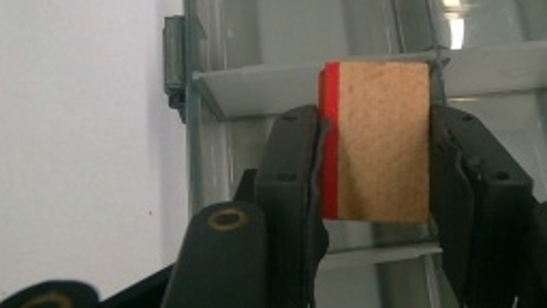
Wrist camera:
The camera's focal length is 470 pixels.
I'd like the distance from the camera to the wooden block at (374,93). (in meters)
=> ~0.088m
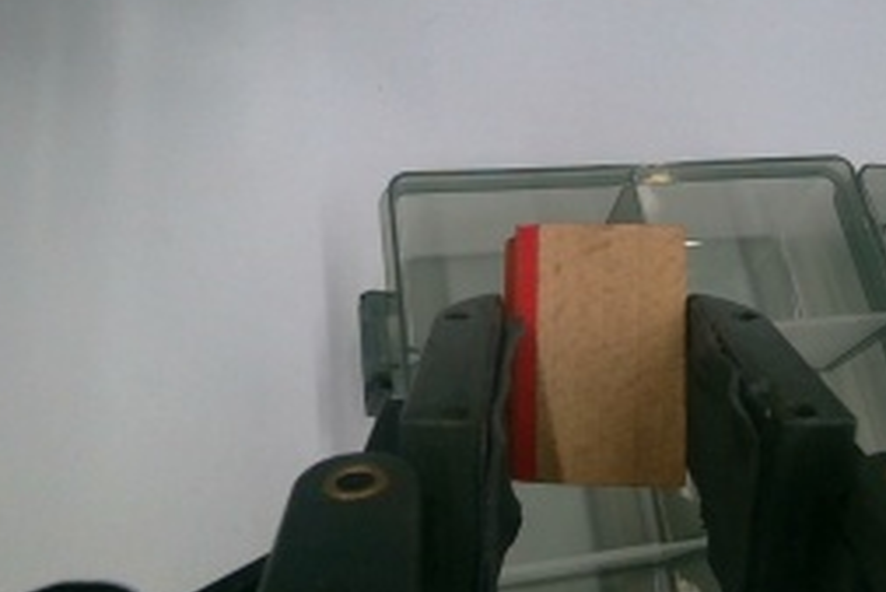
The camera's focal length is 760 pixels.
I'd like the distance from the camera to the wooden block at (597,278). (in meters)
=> ~0.087m
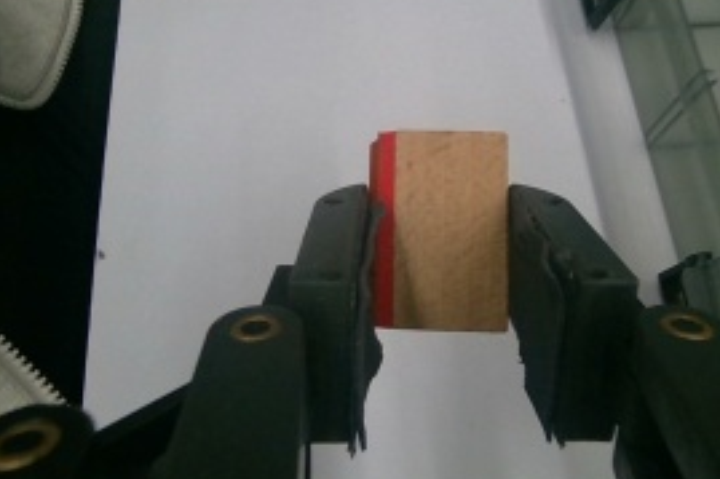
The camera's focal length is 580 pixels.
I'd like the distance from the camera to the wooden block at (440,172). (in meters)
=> ~0.087m
